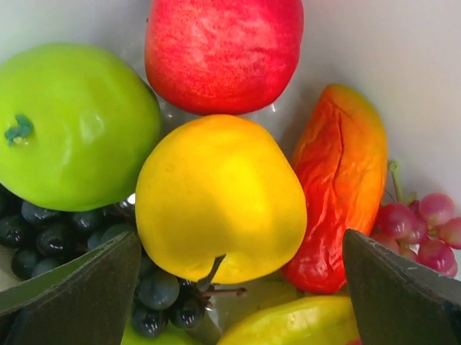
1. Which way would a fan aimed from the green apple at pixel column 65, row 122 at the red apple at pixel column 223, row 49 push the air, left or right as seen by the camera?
Right.
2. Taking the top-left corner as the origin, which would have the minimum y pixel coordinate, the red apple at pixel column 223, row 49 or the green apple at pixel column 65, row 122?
The red apple.
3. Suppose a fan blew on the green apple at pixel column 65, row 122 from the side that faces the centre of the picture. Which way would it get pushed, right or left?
Left.
